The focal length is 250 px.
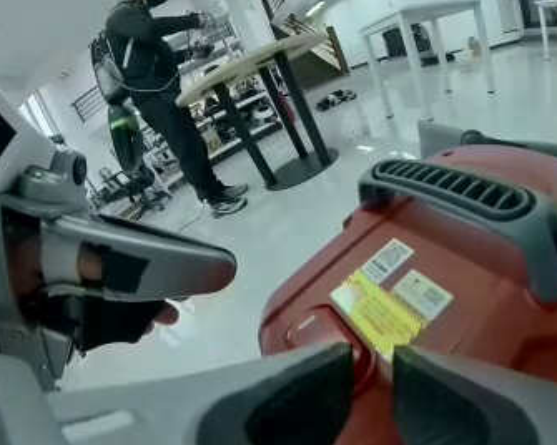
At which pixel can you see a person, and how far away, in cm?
[160,72], 136.9 cm

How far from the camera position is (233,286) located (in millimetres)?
1065

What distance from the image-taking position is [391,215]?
16.3 cm

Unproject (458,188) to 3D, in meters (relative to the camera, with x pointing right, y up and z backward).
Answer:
(0.083, 0.017, -0.097)

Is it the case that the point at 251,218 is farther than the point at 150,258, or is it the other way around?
the point at 251,218

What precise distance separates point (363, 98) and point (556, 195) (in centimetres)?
354.6

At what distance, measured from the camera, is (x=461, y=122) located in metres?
1.185

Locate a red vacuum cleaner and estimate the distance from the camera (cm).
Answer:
[501,281], 8.5 cm

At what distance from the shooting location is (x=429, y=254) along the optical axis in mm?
123

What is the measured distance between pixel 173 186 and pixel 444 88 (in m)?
3.867

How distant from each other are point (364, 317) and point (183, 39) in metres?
4.296

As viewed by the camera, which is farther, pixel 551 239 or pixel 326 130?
pixel 326 130

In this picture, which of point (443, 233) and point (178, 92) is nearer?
point (443, 233)

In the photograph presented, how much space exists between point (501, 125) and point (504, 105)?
1.284 ft

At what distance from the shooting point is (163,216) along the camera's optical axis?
2801 mm

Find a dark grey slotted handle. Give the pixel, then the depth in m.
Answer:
(476,198), 0.088 m

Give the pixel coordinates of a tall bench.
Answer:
[260,65]

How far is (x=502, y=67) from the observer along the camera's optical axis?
186.9cm

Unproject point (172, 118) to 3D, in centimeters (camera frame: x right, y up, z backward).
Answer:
(-65.1, 59.5, -147.6)

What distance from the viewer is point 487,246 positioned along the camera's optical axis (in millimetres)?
100

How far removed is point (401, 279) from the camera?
0.410ft
